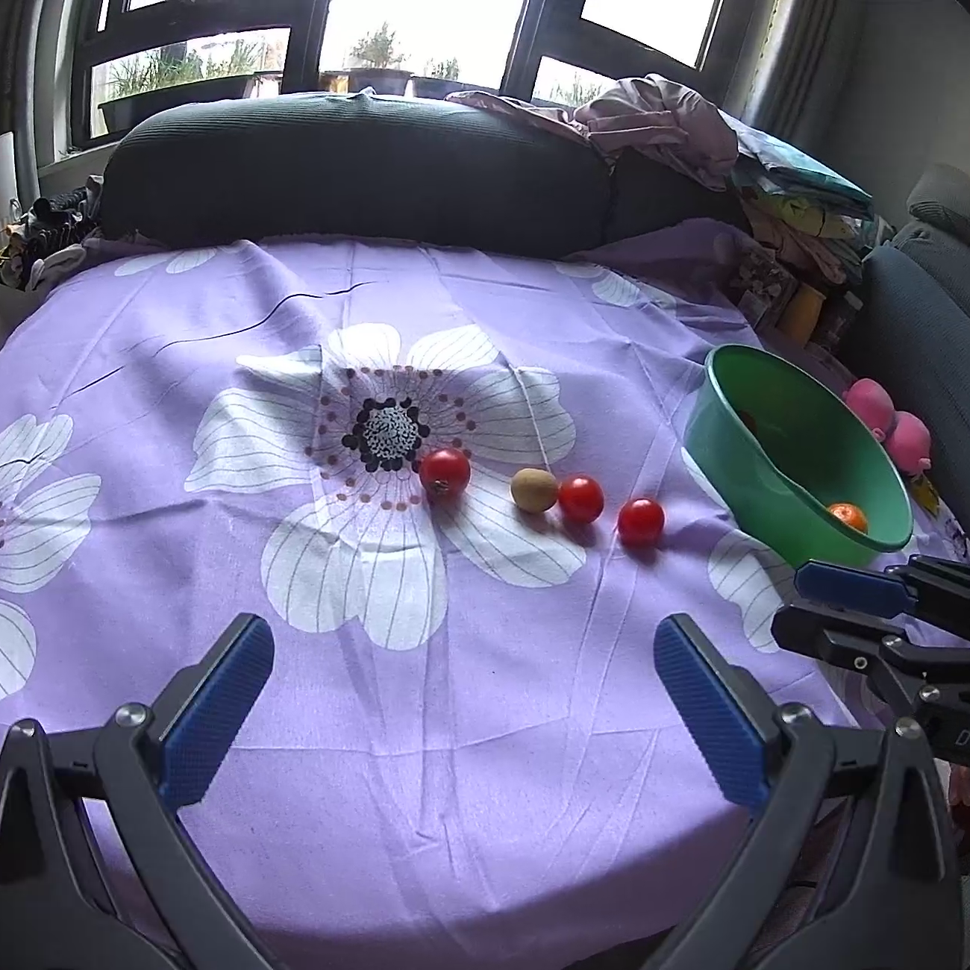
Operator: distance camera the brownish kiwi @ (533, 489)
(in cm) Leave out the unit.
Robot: 25.0
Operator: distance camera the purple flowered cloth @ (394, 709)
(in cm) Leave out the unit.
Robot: 16.6
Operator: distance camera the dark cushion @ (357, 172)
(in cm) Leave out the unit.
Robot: 47.6
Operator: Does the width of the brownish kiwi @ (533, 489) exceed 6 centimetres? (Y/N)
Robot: N
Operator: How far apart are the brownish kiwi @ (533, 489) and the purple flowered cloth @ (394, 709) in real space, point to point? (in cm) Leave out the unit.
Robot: 13.8
